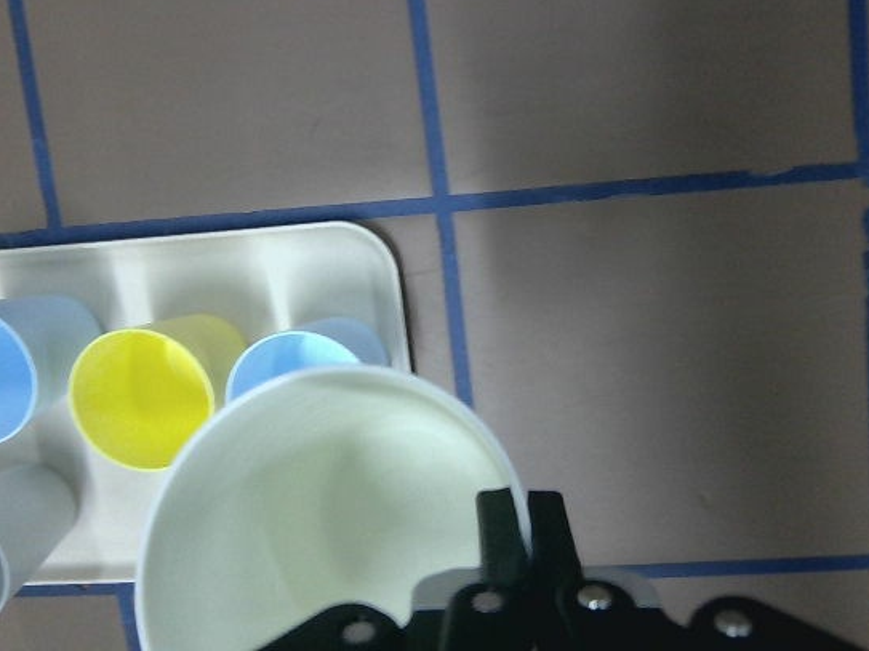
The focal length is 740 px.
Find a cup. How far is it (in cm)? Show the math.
Position in the image: (0, 391)
Opposite edges: (23, 298), (23, 426)
Size in pixels = 426 − 298 = 128 px
True size ≈ 7.1 cm
Distance = focal length × true size ÷ size in pixels = 740 × 7.1 ÷ 128 = 41.0 cm
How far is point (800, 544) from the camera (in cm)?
44.8
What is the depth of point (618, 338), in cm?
43.9
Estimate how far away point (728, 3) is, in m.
0.406
